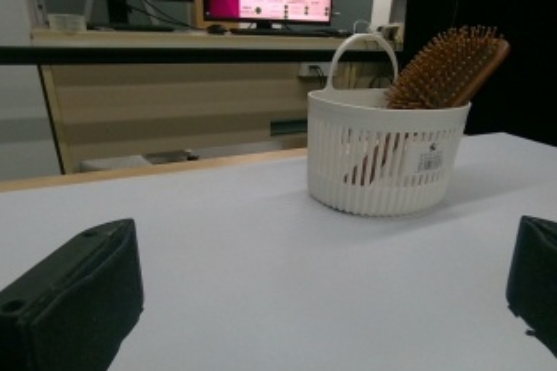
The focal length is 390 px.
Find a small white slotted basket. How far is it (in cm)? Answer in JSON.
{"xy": [386, 163], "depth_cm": 33.0}
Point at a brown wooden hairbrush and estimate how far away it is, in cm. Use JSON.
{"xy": [446, 68], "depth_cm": 37.9}
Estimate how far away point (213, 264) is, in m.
0.281
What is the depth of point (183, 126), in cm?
146.8
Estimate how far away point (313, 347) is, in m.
0.211
